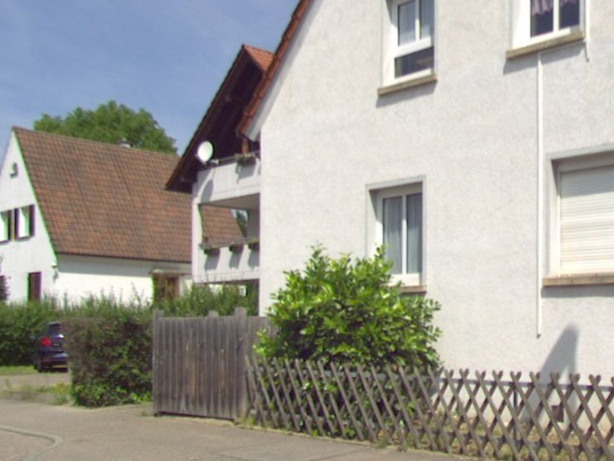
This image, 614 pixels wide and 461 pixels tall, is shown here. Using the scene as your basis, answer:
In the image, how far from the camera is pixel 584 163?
944cm

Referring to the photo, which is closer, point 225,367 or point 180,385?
point 225,367

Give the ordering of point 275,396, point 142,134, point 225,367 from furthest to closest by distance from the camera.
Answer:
point 142,134 → point 225,367 → point 275,396

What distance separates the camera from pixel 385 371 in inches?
372

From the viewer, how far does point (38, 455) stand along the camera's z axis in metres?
9.50

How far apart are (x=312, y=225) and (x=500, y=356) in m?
4.12

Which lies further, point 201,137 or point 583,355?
point 201,137

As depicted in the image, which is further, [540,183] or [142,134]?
[142,134]

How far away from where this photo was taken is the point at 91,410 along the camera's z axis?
1382 cm

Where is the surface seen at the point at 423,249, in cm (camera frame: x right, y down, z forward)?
(155, 24, 1112)

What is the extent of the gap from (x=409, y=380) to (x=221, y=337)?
2705 millimetres

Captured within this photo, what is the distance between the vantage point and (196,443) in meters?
9.85

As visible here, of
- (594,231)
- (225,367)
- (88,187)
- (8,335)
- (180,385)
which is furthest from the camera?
(88,187)

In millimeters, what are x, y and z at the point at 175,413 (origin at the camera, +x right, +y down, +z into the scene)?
(-1783, 2469, 12002)

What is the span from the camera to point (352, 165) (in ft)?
40.7

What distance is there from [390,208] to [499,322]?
273 cm

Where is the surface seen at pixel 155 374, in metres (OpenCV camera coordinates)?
(-2.10, 2.01, 12.49)

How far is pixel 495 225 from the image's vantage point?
10210 millimetres

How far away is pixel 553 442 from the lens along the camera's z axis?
28.5 feet

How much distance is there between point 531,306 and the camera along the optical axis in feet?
31.6

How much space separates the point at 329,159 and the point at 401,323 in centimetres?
351

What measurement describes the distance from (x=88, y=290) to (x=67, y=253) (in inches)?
64.2

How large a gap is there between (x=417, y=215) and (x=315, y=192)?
6.36 feet
